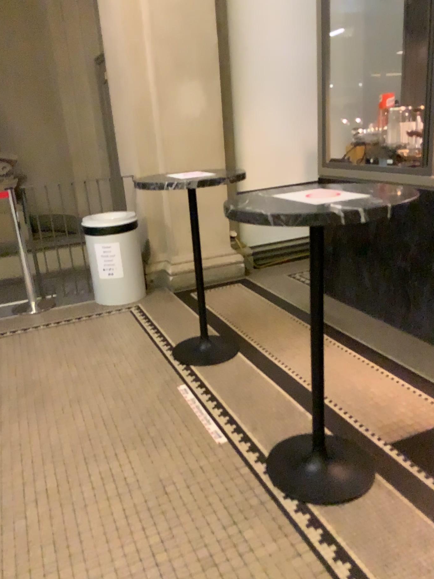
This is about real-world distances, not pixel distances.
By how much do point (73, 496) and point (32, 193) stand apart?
11.1ft

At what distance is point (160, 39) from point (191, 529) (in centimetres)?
353

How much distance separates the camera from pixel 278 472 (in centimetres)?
202

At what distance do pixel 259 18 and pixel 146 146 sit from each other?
1.54 m

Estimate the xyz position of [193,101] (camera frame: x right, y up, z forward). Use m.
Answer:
(-0.19, 1.58, 4.16)

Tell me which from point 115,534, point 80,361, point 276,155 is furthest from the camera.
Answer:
point 276,155

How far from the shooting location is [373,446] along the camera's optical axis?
214 centimetres

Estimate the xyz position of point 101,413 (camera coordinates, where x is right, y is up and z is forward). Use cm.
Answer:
(-60, -64, 256)

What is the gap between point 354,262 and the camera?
3628 millimetres

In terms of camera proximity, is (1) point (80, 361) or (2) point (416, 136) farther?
(2) point (416, 136)

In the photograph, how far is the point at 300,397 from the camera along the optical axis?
2580 millimetres

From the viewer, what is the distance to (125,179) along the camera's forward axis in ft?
15.8

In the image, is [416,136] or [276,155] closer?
[416,136]

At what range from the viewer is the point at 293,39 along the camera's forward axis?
182 inches

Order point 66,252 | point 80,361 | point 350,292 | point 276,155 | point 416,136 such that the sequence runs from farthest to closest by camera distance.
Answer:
1. point 276,155
2. point 66,252
3. point 350,292
4. point 416,136
5. point 80,361

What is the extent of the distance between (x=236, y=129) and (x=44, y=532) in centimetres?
375

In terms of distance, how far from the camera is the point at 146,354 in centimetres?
320

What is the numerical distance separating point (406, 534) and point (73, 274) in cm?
356

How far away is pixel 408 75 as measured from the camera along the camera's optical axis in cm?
389

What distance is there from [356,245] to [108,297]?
2029 millimetres

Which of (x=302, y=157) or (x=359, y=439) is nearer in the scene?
(x=359, y=439)

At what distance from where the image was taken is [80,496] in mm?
1994

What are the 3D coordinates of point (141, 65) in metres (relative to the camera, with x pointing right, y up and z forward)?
(-0.61, 1.80, 4.00)
